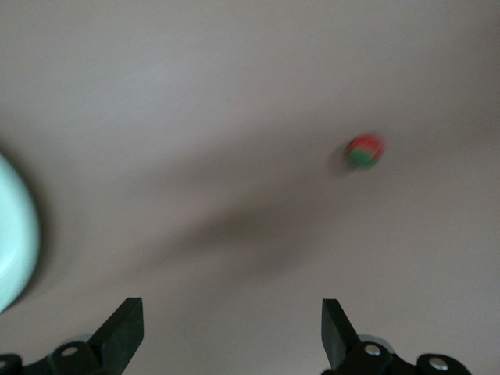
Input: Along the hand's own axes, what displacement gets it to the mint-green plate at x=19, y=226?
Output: 18.6cm to the left / 2.4cm up / 9.1cm forward
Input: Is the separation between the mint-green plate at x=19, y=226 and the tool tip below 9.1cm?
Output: no
